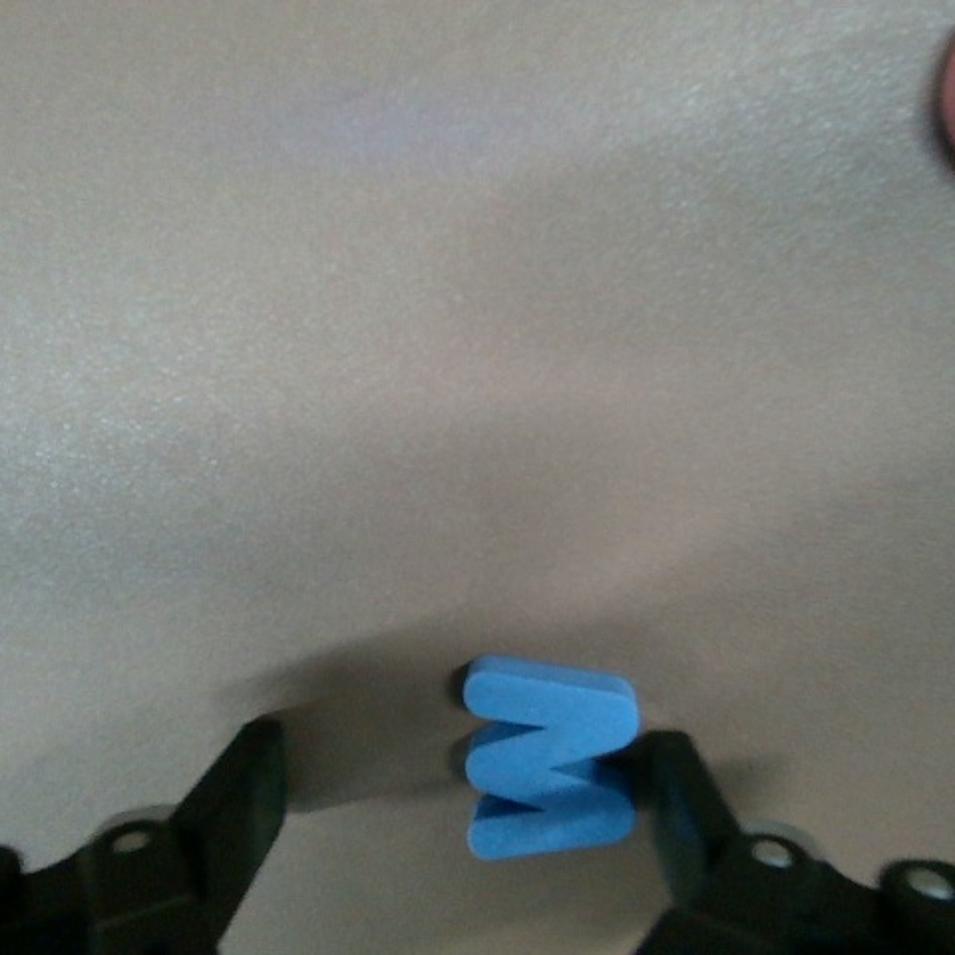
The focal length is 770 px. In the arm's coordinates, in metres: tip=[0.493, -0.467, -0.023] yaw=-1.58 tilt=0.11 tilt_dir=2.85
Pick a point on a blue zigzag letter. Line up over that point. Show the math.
Blue zigzag letter: at (552, 800)
Going straight down, the gripper lands at: (467, 777)
Error right in the image ≈ 0.018 m
Error up in the image ≈ 0.009 m (measured in the arm's xy plane; from this camera angle, the point appears below the landing spot)
Image right, in the arm's axes = (cos(yaw), sin(yaw)) = (cos(-1.58), sin(-1.58)) = (-0.009, -1.000)
Image up, in the arm's axes = (-sin(yaw), cos(yaw)) = (1.000, -0.009)
Move = error right × image right + error up × image up = 0.018 × (-0.009, -1.000) + 0.009 × (1.000, -0.009) = (0.009, -0.018) m
Target = tip + move = (0.493, -0.467) + (0.009, -0.018) = (0.502, -0.485) m
Distance to move = √(0.009² + (-0.018)²) = 0.02012 m
Already lined up (within 0.02 m)? 0.02012 ≥ 0.02, so no
